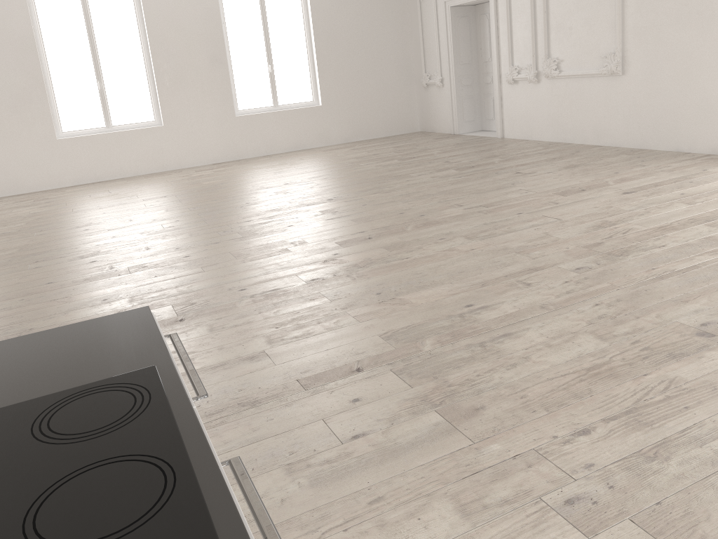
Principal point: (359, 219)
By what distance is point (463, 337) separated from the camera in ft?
10.8

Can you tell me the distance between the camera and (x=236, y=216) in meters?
6.88

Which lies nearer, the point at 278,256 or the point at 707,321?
the point at 707,321

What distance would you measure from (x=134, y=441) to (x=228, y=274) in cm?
389

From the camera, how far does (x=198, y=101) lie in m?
11.5

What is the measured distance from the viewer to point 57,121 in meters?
10.7

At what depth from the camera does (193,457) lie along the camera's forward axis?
94cm

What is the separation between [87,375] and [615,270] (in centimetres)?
354

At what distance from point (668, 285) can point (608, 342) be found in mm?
884

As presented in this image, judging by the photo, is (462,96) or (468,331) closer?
(468,331)

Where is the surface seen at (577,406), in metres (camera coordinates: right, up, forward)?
(0.90, -0.76, 2.55)

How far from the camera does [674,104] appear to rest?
784 cm

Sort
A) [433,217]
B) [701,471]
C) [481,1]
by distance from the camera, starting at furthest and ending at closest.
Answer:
[481,1], [433,217], [701,471]

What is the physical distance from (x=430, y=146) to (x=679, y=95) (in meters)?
4.22

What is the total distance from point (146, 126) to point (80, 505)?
1125cm

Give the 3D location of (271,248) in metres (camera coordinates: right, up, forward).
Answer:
(-0.77, -0.25, 5.44)

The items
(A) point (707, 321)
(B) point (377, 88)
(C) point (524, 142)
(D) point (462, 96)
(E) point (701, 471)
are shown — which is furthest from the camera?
(B) point (377, 88)

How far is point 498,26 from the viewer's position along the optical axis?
417 inches

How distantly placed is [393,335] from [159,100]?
9112 millimetres

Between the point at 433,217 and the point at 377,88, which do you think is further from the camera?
the point at 377,88

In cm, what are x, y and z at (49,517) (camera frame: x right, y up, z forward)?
(-41, -40, 82)

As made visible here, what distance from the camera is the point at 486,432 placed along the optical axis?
243cm

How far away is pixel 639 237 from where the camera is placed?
4.64 meters
